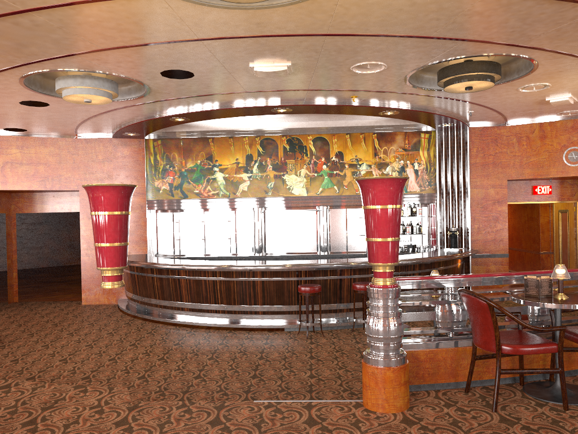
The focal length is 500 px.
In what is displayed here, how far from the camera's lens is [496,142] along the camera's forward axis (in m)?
10.3

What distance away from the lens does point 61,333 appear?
800cm

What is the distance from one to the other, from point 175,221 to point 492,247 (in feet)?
22.3

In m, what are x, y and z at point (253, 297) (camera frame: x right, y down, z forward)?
(-0.56, 1.17, 7.97)

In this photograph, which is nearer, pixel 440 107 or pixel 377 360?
pixel 377 360

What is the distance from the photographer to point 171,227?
11141 mm

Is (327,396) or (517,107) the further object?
(517,107)

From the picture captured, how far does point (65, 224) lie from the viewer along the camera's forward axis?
21447 millimetres

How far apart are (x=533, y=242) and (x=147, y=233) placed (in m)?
9.76

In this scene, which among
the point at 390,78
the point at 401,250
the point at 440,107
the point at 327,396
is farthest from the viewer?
the point at 401,250

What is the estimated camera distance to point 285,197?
10766 millimetres

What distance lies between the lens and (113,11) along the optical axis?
441cm

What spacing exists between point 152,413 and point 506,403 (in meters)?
2.51

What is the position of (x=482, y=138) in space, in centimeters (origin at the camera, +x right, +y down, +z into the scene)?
(399, -176, 1032)

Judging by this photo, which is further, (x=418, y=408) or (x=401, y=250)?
(x=401, y=250)

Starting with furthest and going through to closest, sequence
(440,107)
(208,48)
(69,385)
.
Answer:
(440,107)
(208,48)
(69,385)

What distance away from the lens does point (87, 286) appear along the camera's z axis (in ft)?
35.2

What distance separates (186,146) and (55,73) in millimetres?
4156

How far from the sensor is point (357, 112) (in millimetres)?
8557

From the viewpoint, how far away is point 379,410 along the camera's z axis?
3454 mm

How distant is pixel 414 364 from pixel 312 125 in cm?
755

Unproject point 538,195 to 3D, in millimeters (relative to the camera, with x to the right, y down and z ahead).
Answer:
(5355, -603, 10731)

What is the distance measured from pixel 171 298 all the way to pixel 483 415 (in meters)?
6.18
